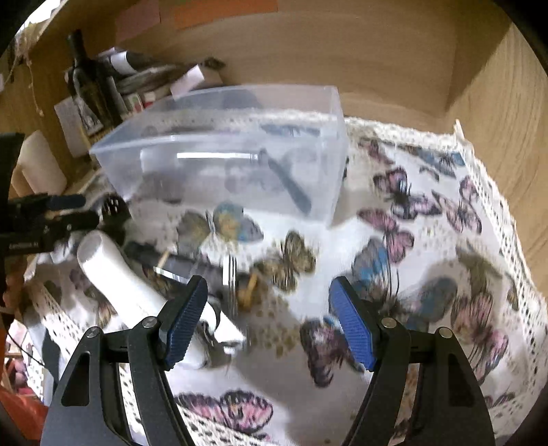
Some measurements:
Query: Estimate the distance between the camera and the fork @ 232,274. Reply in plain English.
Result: Roughly 13.8 centimeters from the viewpoint.
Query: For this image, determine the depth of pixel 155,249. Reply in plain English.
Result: The depth is 15.9 centimeters.
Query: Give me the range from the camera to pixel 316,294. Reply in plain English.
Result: About 13.1 centimeters.
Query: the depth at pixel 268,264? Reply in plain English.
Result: Its depth is about 14.6 centimeters.
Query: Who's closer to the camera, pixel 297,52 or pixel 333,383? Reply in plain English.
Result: Pixel 333,383, by the look of it.
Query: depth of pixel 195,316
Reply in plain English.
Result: I'd say 8.7 centimeters.
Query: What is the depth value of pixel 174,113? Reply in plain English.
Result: Approximately 28.8 centimeters.
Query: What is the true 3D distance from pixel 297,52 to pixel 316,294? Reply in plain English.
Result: Looks like 36.6 centimeters.
